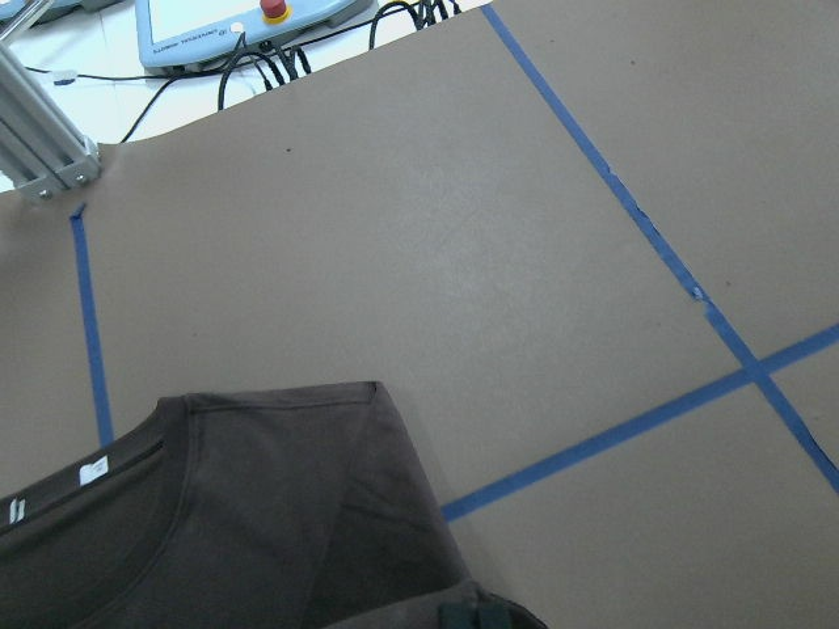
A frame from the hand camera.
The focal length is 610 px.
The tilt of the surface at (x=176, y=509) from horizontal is 2 degrees.
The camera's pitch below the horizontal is 61 degrees.
